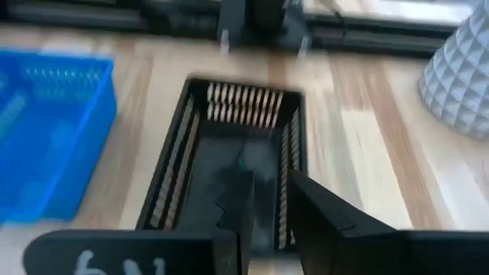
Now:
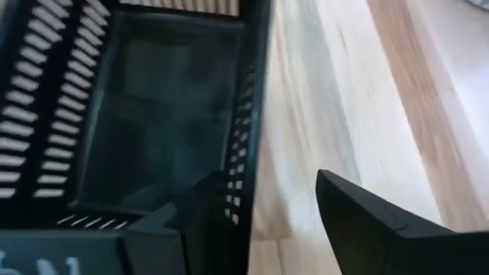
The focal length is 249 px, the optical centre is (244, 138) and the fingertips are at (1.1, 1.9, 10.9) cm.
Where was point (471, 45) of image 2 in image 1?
[448, 156]
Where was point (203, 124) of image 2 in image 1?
[260, 186]
